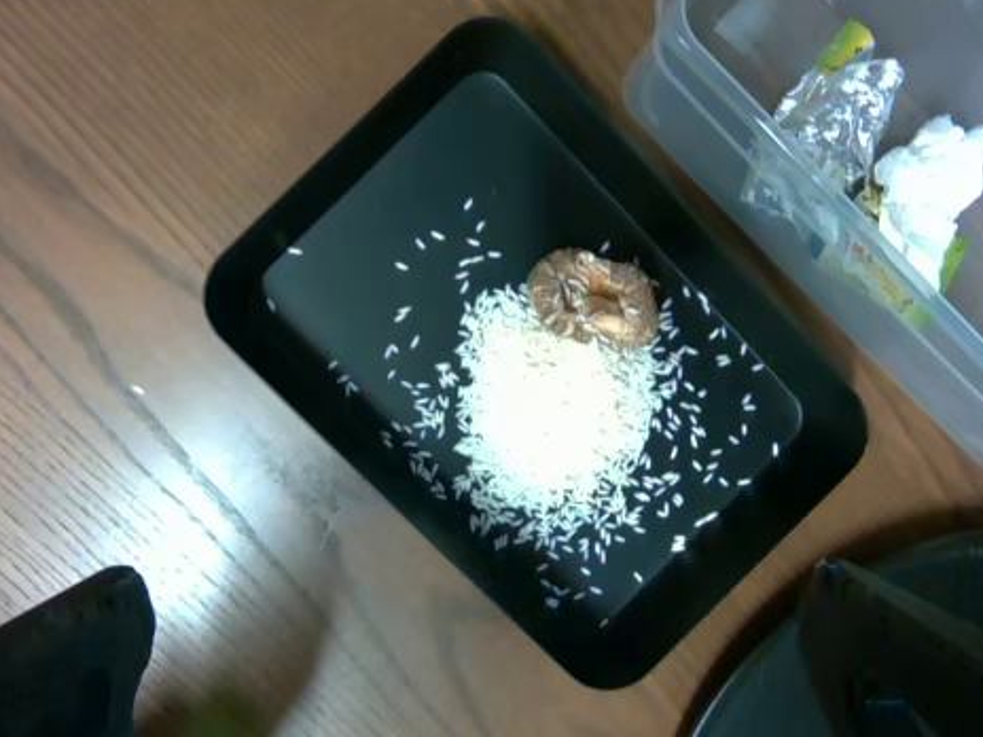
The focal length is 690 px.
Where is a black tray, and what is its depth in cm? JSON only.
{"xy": [484, 157], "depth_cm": 33.3}
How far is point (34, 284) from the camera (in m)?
0.324
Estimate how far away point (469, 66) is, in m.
0.324
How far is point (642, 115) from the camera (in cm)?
33.2
